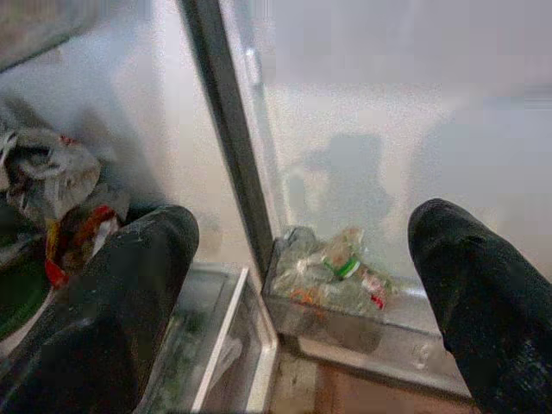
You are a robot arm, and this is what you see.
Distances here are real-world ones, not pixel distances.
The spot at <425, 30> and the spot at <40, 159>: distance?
Taking depth into account, the spot at <425, 30> and the spot at <40, 159> are 418 mm apart.
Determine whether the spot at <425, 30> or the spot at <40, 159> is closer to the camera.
Of the two, the spot at <425, 30> and the spot at <40, 159>, the one nearest the camera is the spot at <425, 30>.
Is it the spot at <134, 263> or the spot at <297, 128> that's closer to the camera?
Between the spot at <134, 263> and the spot at <297, 128>, the one more in the foreground is the spot at <134, 263>.
